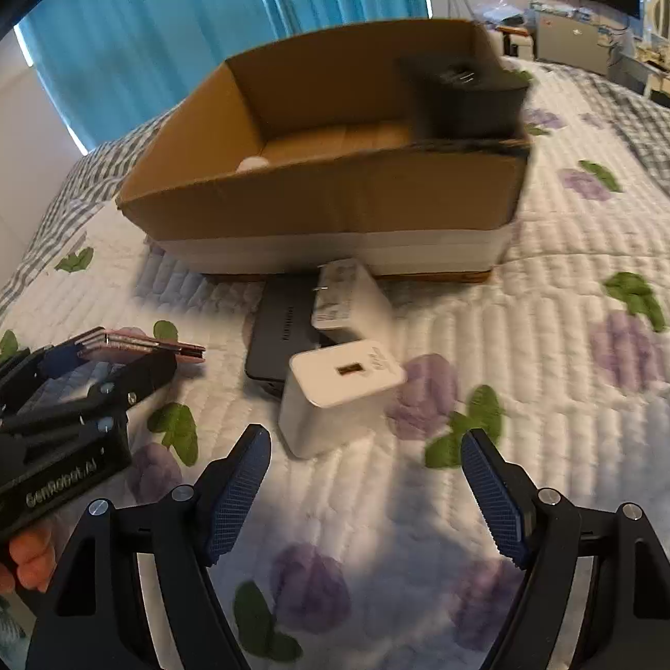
1. I need the width of the white charger block at 339,389. Report lengths in cm. Tell me briefly.
I'd estimate 6.3 centimetres.
2. Measure the straight-line distance from the white charger block at 339,389 to the cardboard box at 348,184. Report lengths in cm. Tell me briefly.
It's about 8.4 centimetres.
